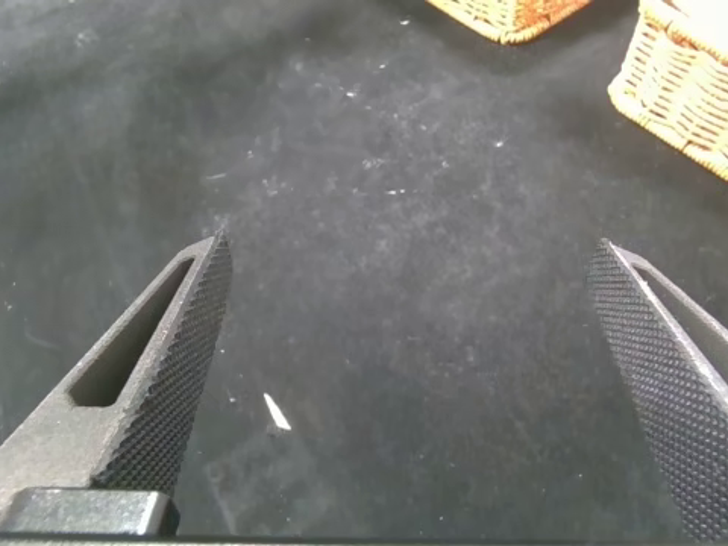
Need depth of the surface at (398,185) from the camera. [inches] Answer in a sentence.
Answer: The scene depth at the surface at (398,185) is 12.1 inches.
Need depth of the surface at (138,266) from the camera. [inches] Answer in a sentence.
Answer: The scene depth at the surface at (138,266) is 11.9 inches.
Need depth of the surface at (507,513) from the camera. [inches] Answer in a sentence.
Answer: The scene depth at the surface at (507,513) is 8.1 inches.
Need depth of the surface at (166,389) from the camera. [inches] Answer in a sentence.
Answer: The scene depth at the surface at (166,389) is 3.7 inches.
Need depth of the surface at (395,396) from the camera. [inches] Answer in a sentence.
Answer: The scene depth at the surface at (395,396) is 9.4 inches.
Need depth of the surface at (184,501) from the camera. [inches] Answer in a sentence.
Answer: The scene depth at the surface at (184,501) is 8.9 inches.
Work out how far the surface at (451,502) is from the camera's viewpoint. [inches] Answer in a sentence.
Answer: The distance between the lens and the surface at (451,502) is 8.3 inches.
